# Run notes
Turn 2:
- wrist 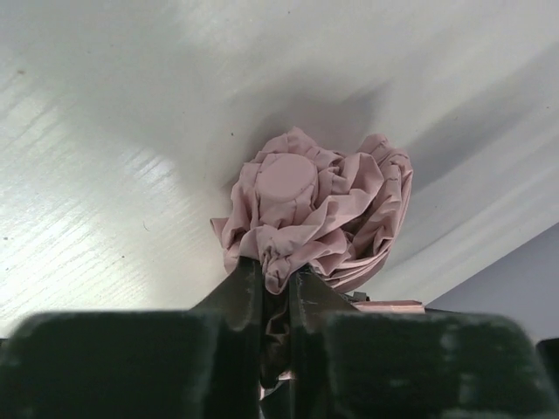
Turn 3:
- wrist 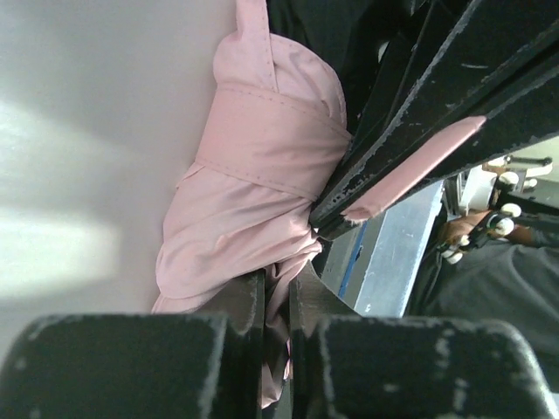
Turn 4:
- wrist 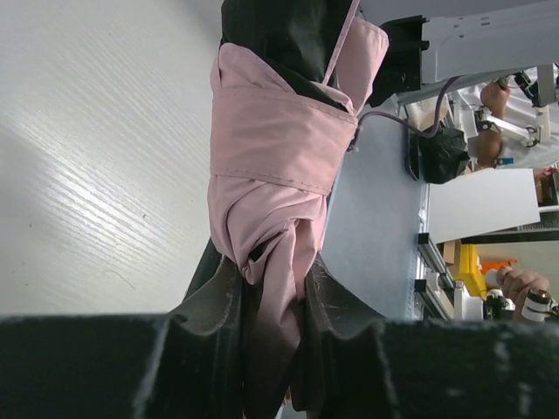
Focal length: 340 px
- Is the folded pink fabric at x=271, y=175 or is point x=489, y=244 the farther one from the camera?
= point x=489, y=244
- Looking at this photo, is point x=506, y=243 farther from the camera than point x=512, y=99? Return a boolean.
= True
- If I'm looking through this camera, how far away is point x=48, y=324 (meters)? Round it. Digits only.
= 0.03
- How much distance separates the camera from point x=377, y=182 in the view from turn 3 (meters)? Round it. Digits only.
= 0.09
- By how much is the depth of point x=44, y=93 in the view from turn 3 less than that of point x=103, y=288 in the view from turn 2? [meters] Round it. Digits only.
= 0.07
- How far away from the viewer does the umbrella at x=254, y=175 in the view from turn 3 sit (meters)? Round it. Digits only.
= 0.10
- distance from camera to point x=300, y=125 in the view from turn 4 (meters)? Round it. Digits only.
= 0.11
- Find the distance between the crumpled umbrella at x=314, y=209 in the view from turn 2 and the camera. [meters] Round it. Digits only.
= 0.12
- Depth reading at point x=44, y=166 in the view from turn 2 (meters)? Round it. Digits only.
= 0.10
